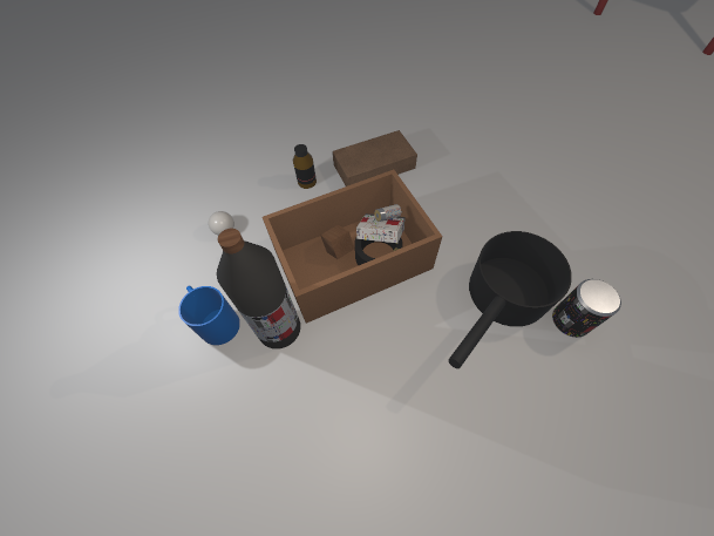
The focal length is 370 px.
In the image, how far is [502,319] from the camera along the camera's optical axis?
72.1cm

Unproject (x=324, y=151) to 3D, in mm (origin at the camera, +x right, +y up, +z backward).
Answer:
(-90, 317, -1013)

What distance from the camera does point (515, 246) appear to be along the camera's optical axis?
77.8cm

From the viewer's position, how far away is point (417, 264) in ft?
2.491

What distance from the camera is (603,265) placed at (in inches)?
31.60

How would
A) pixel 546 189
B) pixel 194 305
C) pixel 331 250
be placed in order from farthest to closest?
pixel 546 189 → pixel 331 250 → pixel 194 305

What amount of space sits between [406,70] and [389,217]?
0.699 metres

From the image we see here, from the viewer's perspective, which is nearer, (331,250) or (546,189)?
(331,250)

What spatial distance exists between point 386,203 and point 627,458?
2.168ft

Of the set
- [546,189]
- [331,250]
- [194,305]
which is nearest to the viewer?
[194,305]

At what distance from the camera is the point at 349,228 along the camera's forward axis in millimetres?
871

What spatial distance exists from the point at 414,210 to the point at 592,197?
19.11 inches

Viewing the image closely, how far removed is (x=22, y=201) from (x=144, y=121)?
1.238 feet

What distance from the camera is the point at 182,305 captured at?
0.675m

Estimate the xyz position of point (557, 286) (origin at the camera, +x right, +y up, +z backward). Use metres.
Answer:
(0.398, -0.038, -0.729)

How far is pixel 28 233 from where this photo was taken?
2.926 ft

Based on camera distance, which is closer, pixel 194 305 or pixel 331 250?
pixel 194 305

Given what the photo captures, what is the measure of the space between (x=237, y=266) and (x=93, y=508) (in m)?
0.479

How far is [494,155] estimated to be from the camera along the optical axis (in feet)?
3.243

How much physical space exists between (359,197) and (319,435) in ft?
1.589

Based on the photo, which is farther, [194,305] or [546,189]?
[546,189]

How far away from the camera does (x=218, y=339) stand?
0.711 metres

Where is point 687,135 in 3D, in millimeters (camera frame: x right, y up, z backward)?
(907, 363, -1009)
